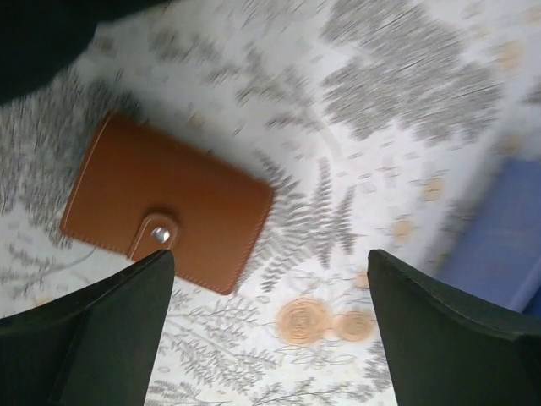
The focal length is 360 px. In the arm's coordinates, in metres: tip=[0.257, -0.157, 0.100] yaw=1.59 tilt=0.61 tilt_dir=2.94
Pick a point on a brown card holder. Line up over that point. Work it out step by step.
Brown card holder: pixel (160, 198)
Where the gripper would land: (256, 209)
Error right in the picture: about -0.054 m
Error up in the picture: about 0.008 m
Picture right, in the arm's axes = (cos(yaw), sin(yaw)) = (cos(1.59), sin(1.59)) = (-0.019, 1.000)
Picture up, in the arm's axes = (-sin(yaw), cos(yaw)) = (-1.000, -0.019)
Move = error right * picture right + error up * picture up = -0.054 * (-0.019, 1.000) + 0.008 * (-1.000, -0.019) = (-0.007, -0.054) m
Target = tip + move = (0.257, -0.157) + (-0.007, -0.054) = (0.250, -0.211) m
Distance to move = sqrt((-0.007)^2 + (-0.054)^2) = 0.054 m
Lined up already (within 0.02 m)? 0.054 >= 0.02, so no
